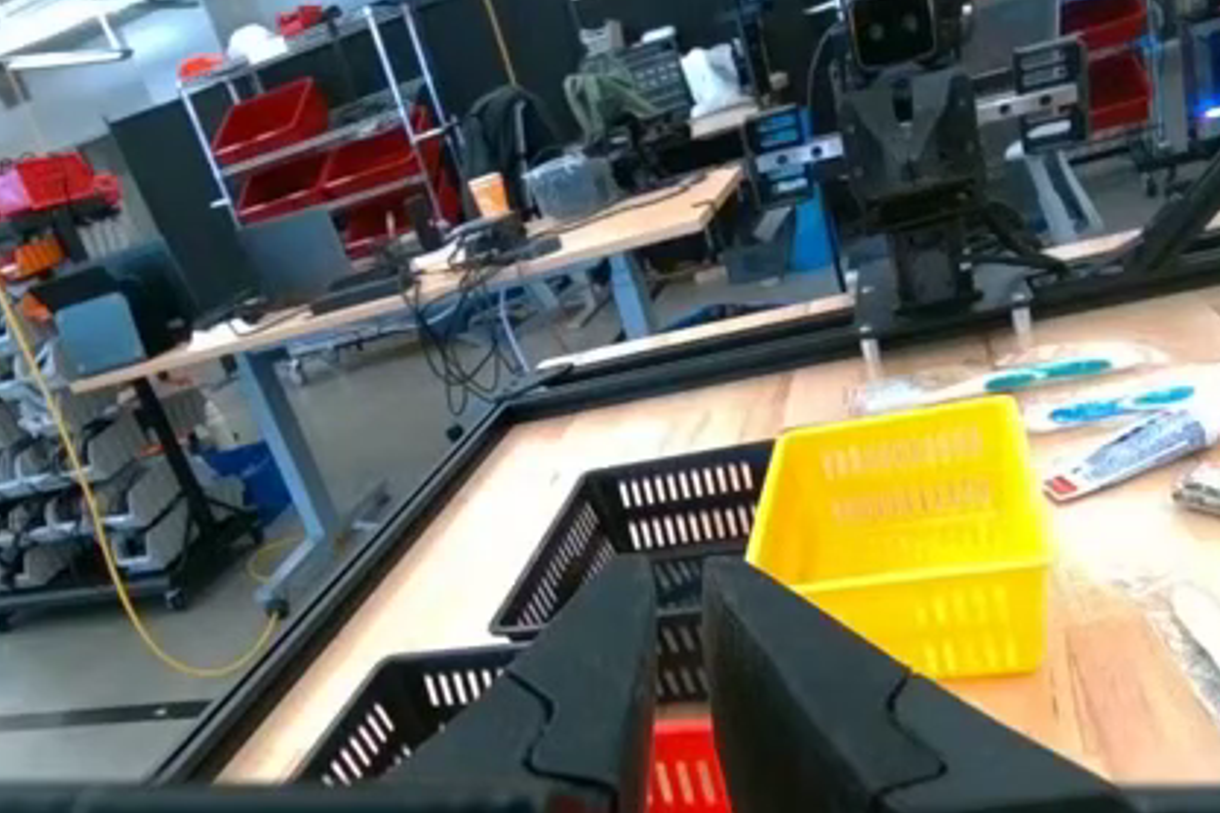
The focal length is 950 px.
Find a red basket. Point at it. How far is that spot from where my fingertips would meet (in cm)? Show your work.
Where the fingertips would meet: at (681, 609), depth ~ 11.0 cm
Red basket: at (276, 121), depth ~ 478.1 cm
Ahead = object depth - fingertip depth = 478.1 - 11.0 = 467.1 cm
Right of the fingertips ~ -161.4 cm
Down from the fingertips ~ -165.2 cm
Total distance = sqrt(ahead**2 + right**2 + down**2) = sqrt(467.1**2 + (-161.4)**2 + (-165.2)**2) = 521.1 cm
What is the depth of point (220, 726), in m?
0.481
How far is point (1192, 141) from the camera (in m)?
3.770
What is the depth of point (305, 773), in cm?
35.8
